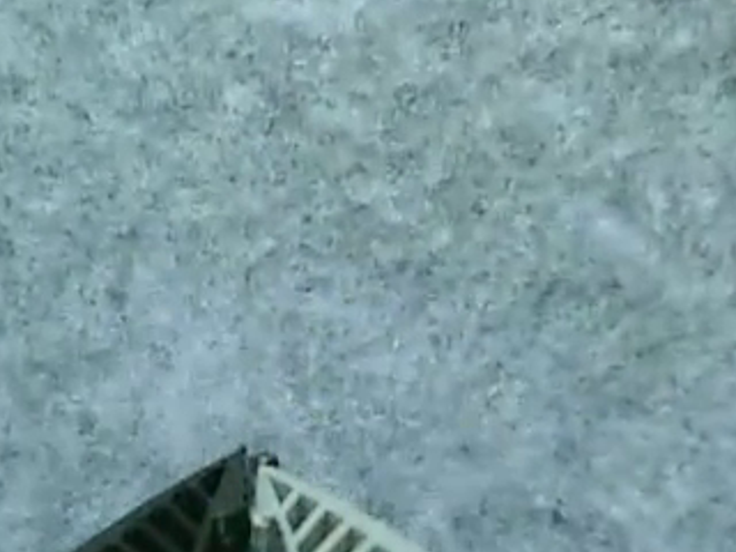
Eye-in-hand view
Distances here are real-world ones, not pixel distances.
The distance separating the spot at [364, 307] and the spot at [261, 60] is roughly 3.6 cm.
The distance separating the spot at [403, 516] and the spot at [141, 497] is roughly 3.4 cm.
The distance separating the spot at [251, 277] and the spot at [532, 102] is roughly 4.4 cm.
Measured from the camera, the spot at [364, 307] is 13.6 cm away.
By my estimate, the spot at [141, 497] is 13.2 cm from the camera.
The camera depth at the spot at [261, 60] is 13.9 cm.
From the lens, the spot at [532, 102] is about 13.9 cm away.
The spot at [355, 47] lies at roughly 14.0 cm from the camera.
